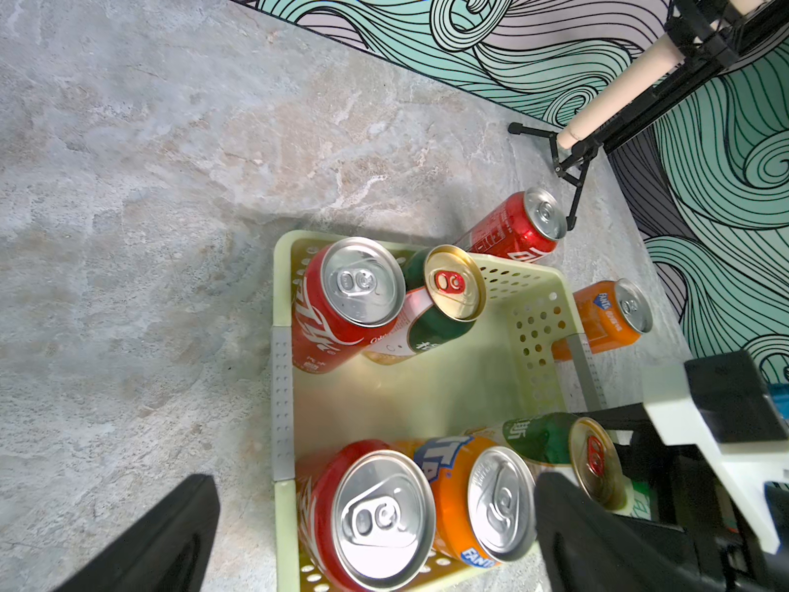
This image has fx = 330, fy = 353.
<question>Move the end effector until it points at the corner red can at (x=349, y=297) — how far in each direction, sideways and vertical?</question>
<answer>left 0.014 m and up 0.005 m</answer>
<question>How should I move — left/right, up/down — so the gripper aims at the near-row red can at (x=366, y=496)?</question>
<answer>left 0.004 m and down 0.060 m</answer>
<question>By how much should the gripper move forward to bring its tips level with the corner red can at (x=349, y=297)?</question>
<answer>about 0.108 m</answer>
<question>What's the camera depth reading for the orange can at (x=612, y=303)?</question>
<answer>about 0.317 m</answer>
<question>Left/right offset of the bright green can at (x=445, y=303) with respect to the end effector?</question>
<answer>right 0.046 m</answer>
<question>For the next grasp on the orange can at (x=612, y=303), shift left or shift right?</question>
<answer>right</answer>
<question>How far does the hand need to go straight ahead to be even with the bright green can at (x=445, y=303)?</question>
<answer>about 0.132 m</answer>
